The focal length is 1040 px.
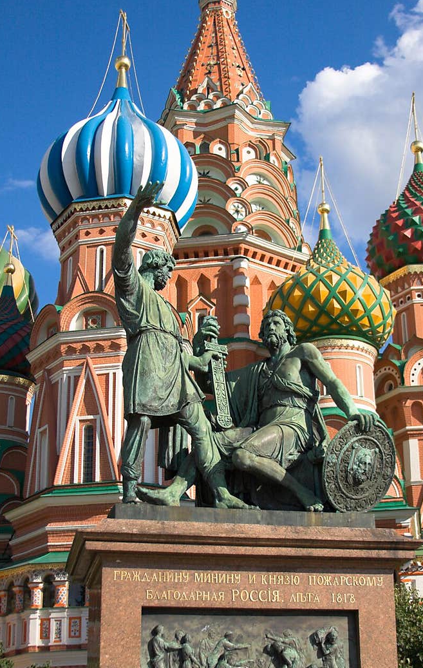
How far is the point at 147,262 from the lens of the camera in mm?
9037

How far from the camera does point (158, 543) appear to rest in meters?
7.61

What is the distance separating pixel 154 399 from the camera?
8.31 meters

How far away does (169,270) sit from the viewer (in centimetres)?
931

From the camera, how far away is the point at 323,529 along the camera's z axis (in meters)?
7.97

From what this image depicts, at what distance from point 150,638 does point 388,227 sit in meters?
30.5

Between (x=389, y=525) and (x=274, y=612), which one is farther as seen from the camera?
(x=389, y=525)

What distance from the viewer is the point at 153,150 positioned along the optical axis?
91.9 feet

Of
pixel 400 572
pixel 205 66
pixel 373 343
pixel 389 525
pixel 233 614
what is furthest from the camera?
pixel 205 66

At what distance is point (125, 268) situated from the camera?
845cm

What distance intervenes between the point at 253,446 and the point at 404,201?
98.2ft

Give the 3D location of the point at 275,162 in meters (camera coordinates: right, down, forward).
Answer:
(2.27, -6.13, 37.04)

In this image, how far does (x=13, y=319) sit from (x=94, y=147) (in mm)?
7131

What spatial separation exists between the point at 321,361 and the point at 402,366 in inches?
976

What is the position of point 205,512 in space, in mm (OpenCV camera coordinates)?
(-44, 1367, 7949)

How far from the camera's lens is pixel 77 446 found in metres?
25.0

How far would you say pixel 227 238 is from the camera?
32.4m

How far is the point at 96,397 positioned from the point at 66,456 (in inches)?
62.2

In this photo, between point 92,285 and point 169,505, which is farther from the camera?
point 92,285

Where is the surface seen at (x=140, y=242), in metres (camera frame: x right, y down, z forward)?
(-1.89, -2.41, 27.49)

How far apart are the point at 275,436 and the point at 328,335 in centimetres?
2083

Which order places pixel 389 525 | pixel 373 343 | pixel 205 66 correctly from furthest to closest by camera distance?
pixel 205 66 → pixel 373 343 → pixel 389 525
